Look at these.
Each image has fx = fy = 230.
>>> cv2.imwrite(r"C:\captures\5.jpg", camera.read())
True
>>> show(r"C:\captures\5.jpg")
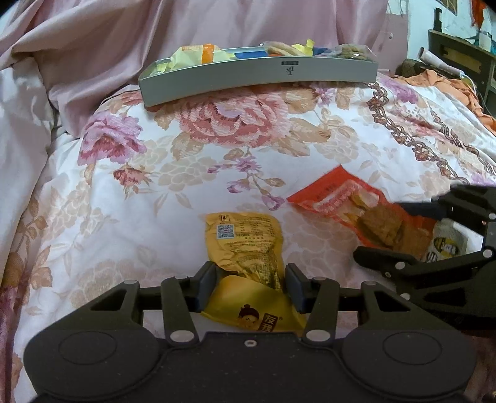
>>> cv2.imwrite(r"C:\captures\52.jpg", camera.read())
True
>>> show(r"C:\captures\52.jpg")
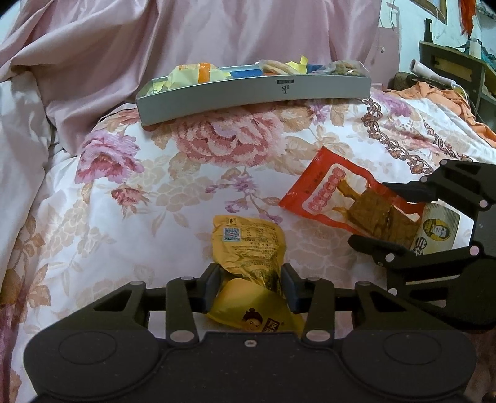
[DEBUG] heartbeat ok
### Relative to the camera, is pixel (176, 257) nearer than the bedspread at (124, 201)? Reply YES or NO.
YES.

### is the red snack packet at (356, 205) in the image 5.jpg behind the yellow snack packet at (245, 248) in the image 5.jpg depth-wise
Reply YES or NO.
YES.

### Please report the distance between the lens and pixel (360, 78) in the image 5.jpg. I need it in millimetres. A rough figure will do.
About 284 mm.

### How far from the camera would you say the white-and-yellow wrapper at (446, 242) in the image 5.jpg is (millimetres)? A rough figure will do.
About 132 mm.

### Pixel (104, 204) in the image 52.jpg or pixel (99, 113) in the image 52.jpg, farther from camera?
Pixel (99, 113) in the image 52.jpg.

